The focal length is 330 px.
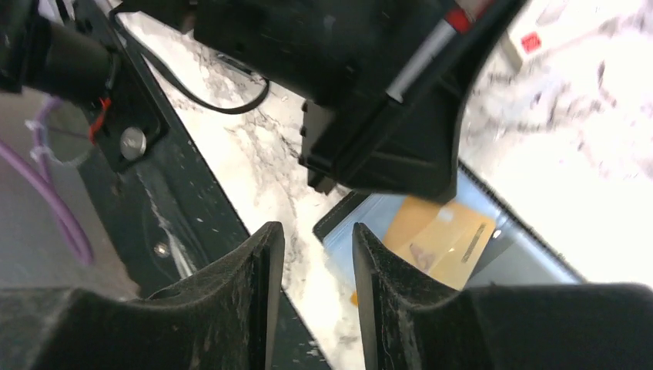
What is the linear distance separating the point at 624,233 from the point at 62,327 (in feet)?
0.776

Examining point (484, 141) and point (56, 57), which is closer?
point (484, 141)

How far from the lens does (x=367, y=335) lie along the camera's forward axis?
3.57 inches

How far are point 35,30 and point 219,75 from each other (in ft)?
0.442

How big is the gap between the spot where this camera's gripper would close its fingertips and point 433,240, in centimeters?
8.7

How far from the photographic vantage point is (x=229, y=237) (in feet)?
0.871

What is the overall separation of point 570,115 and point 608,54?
0.126ft

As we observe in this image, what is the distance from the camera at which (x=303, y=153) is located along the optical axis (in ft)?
0.452

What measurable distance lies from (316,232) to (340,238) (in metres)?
0.020

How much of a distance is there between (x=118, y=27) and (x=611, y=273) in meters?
0.437

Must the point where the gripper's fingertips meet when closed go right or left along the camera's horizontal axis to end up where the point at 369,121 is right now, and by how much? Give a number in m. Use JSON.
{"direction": "right", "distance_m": 0.021}

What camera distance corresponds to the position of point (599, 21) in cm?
17.6

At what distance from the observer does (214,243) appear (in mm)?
270

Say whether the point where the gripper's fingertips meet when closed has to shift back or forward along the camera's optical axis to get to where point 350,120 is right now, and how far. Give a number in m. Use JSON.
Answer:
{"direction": "back", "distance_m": 0.030}

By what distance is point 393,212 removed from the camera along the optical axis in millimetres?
213

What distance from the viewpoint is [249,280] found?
0.289 ft

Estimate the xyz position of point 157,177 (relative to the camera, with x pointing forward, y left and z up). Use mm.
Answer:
(294, 151, 8)

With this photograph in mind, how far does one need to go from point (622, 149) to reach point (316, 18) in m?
0.186

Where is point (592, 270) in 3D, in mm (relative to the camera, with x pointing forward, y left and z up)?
(182, -146, -46)

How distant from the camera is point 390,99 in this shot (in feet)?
0.393

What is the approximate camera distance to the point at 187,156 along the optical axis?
28.6 centimetres

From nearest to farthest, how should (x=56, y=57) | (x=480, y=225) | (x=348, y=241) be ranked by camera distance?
(x=480, y=225), (x=348, y=241), (x=56, y=57)

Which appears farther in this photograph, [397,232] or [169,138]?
[169,138]

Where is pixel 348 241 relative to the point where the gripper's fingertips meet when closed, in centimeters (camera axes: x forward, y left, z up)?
(7.1, -1.8, -1.7)

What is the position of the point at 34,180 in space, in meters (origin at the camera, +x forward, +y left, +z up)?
(0.351, 0.312, 0.007)

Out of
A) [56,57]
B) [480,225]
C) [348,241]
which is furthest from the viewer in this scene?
[56,57]

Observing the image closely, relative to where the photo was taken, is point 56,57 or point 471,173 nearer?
point 471,173
